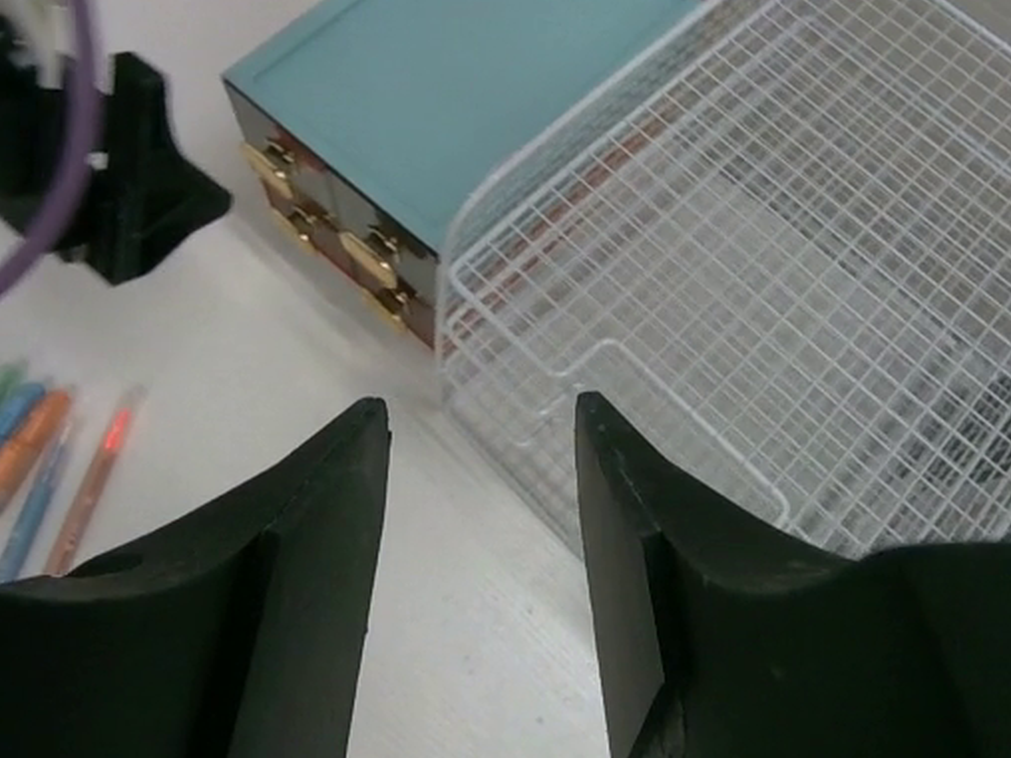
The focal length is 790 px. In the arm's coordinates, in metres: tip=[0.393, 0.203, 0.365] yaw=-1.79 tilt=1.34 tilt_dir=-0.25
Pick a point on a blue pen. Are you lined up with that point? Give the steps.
Blue pen: pixel (16, 404)
Going straight down, the gripper lands at: (444, 610)
Error right in the image ~ -0.259 m
Error up in the image ~ 0.112 m
Image right, in the arm's axes = (cos(yaw), sin(yaw)) = (cos(-1.79), sin(-1.79)) = (-0.217, -0.976)
Image up, in the arm's axes = (-sin(yaw), cos(yaw)) = (0.976, -0.217)
Move = error right * image right + error up * image up = -0.259 * (-0.217, -0.976) + 0.112 * (0.976, -0.217) = (0.166, 0.228) m
Goal = tip + move = (0.393, 0.203) + (0.166, 0.228) = (0.559, 0.431) m
Distance to move = sqrt(0.166**2 + 0.228**2) = 0.282 m
Lined up (within 0.02 m)? 0.282 >= 0.02, so no
